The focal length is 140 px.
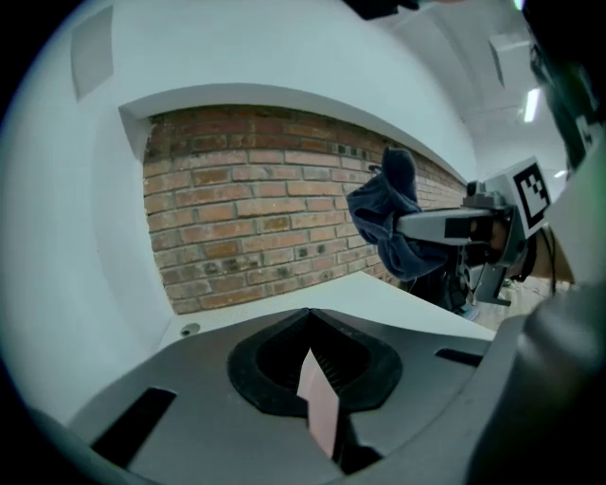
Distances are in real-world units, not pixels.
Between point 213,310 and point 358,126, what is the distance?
0.992m

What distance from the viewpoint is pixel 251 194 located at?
43.6 cm

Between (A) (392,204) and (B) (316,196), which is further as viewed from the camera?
(B) (316,196)

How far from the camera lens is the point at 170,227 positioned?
34.9 centimetres

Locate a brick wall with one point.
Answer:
(256, 217)

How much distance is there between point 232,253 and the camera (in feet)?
1.434

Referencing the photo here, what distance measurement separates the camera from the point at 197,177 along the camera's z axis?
36.1 cm

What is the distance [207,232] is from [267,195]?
0.741ft

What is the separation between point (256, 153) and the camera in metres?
0.419

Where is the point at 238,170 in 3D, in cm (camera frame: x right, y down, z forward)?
(-21.2, -22.5, 40.6)

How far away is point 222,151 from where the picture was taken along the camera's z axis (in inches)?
14.79

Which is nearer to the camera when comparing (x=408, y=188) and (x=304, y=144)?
(x=408, y=188)

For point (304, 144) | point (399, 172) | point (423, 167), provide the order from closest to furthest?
1. point (399, 172)
2. point (304, 144)
3. point (423, 167)

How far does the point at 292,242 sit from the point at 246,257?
166 mm

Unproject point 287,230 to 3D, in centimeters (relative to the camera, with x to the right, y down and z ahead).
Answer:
(-6.1, -3.8, 50.2)

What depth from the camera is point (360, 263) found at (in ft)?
2.192

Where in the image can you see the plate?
(320, 402)

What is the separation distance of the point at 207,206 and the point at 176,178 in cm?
13.9

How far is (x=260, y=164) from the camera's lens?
43.2 centimetres
